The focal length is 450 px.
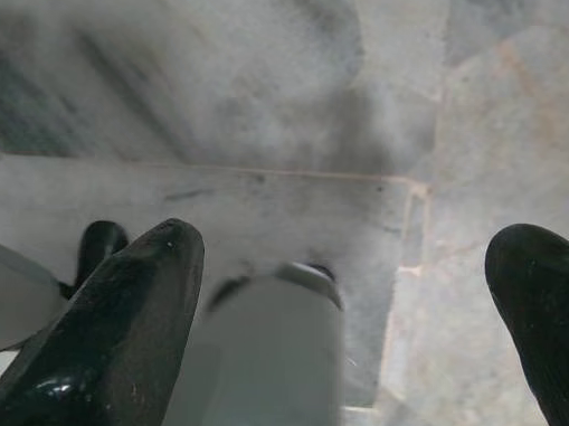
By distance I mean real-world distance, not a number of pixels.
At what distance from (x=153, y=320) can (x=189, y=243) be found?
0.03m

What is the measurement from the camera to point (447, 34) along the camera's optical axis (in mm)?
625

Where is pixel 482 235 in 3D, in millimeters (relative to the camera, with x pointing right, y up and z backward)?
(272, -30, -609)

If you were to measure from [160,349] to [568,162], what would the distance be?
67.8 cm

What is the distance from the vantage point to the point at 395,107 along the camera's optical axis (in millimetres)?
624

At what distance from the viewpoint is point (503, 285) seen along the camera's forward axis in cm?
9.1

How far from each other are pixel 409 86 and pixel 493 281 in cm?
57.5

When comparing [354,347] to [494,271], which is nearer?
[494,271]

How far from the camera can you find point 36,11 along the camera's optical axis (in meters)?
0.67

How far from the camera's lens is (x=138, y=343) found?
6.5 centimetres

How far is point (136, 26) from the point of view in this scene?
655 mm

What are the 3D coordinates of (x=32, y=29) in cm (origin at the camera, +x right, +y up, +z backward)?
(-35.6, 26.0, -66.5)

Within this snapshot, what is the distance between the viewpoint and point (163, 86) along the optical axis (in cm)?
64.8

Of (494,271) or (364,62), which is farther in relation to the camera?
(364,62)

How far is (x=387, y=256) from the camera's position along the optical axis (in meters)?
0.62

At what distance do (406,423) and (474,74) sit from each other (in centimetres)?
49.2

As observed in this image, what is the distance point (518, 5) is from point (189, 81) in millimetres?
475

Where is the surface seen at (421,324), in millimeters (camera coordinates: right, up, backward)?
(189, -153, -612)

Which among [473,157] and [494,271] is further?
[473,157]

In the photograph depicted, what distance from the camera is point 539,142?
608 millimetres

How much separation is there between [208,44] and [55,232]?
33.9 cm
